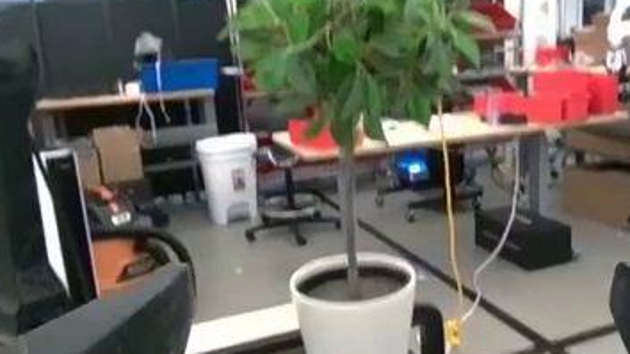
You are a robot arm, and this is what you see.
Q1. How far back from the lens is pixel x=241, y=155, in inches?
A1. About 142.2 in from the camera.

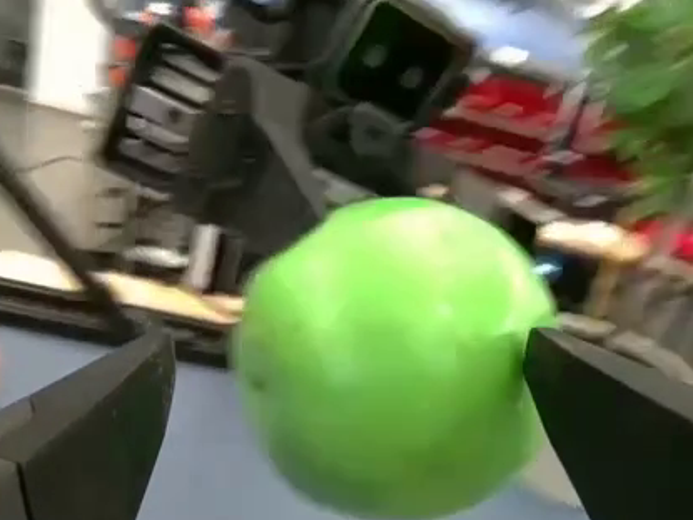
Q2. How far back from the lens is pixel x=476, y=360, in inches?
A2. About 4.2 in from the camera.

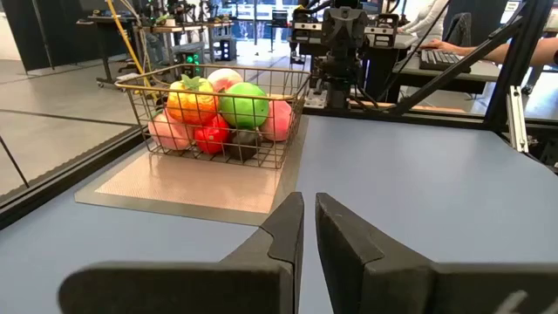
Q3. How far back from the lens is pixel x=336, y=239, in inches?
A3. About 3.0 in from the camera.

